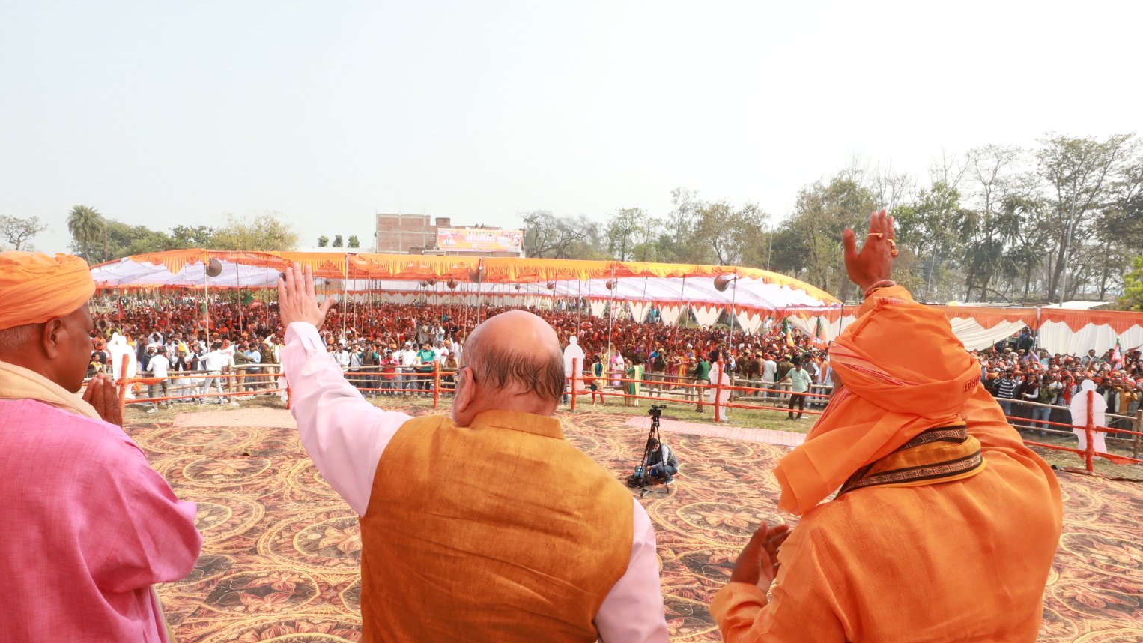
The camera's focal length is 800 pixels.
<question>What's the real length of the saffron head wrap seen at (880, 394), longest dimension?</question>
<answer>39 cm</answer>
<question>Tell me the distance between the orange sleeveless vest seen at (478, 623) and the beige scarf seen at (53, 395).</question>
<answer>78 cm</answer>
